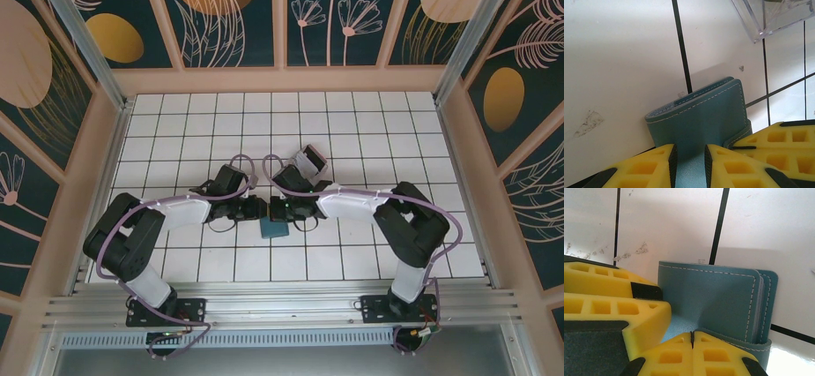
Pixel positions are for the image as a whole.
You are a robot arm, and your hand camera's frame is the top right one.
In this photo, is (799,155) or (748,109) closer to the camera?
(799,155)

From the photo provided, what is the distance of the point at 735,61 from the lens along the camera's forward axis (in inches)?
5.45

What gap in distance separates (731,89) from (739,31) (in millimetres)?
61

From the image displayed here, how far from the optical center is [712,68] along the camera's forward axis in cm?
12.4

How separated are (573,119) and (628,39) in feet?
0.166

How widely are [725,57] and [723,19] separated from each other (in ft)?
0.101

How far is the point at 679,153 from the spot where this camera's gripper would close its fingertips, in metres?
0.007

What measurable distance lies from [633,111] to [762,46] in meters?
0.142

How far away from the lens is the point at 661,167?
65mm

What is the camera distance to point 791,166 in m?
0.074

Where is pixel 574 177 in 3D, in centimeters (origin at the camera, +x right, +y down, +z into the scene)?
(-5.8, 4.3, 7.9)

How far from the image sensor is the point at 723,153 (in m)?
0.078

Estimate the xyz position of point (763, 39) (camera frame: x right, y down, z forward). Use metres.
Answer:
(0.078, -0.058, 0.160)

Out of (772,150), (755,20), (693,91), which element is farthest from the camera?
(755,20)

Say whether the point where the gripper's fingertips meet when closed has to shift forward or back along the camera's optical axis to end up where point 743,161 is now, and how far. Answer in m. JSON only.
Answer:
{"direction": "back", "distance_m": 0.025}

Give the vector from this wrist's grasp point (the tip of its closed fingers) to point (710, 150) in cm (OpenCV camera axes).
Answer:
(1.0, -0.5, -1.4)

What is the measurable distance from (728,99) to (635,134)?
6.6 centimetres

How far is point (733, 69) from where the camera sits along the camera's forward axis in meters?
0.138

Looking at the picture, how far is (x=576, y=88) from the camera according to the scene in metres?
0.076

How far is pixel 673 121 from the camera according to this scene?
0.296 feet

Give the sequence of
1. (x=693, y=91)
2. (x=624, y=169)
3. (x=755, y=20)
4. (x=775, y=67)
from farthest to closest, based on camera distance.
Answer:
(x=775, y=67), (x=755, y=20), (x=693, y=91), (x=624, y=169)

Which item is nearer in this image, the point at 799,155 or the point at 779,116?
the point at 799,155

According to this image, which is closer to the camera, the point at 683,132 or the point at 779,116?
the point at 683,132

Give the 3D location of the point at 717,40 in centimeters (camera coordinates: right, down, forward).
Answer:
(2.3, -4.4, 12.4)

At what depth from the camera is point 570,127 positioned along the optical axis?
0.249 ft

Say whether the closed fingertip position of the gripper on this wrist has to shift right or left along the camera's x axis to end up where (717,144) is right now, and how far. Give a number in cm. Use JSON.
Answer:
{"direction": "right", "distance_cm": 1.9}

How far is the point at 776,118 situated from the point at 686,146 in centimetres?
14.1
